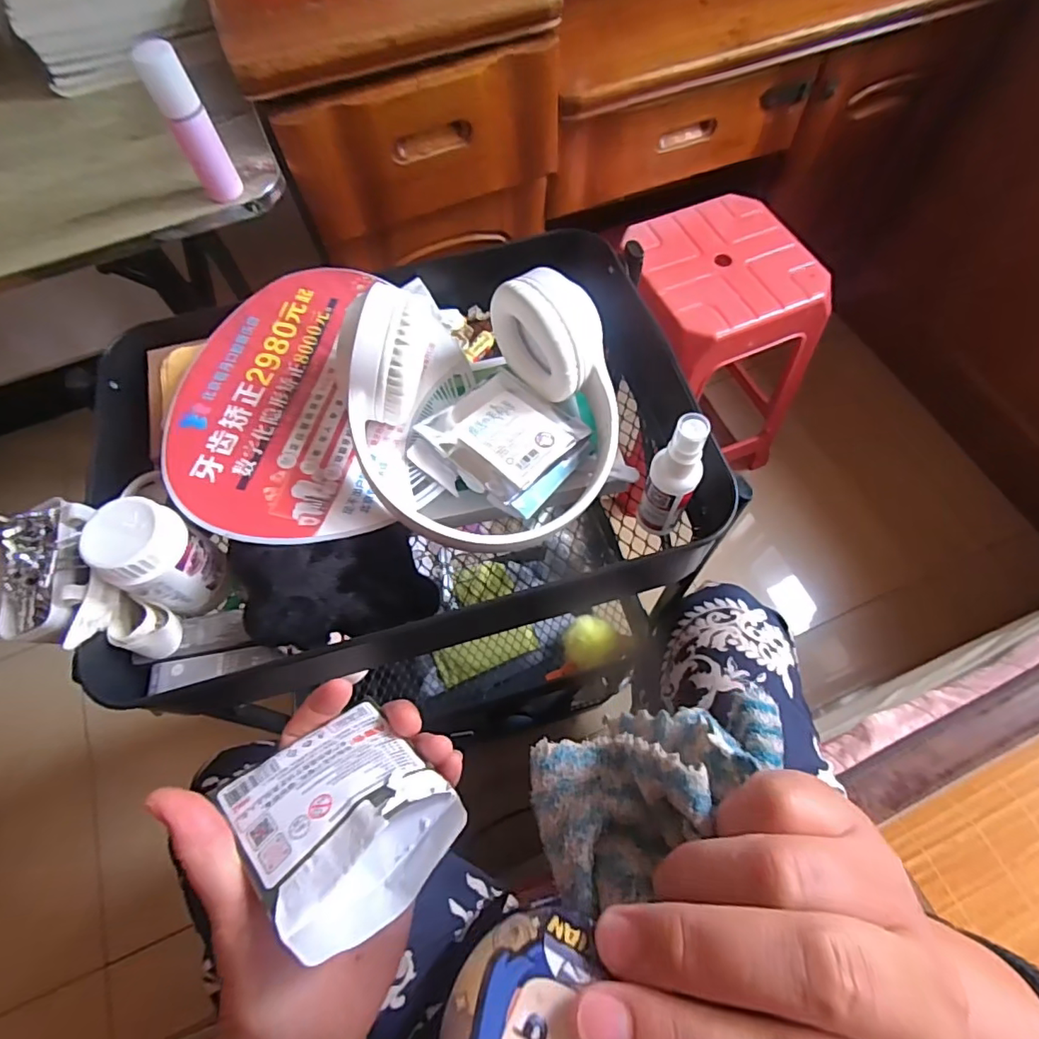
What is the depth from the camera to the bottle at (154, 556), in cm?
33.5
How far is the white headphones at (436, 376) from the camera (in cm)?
36.1
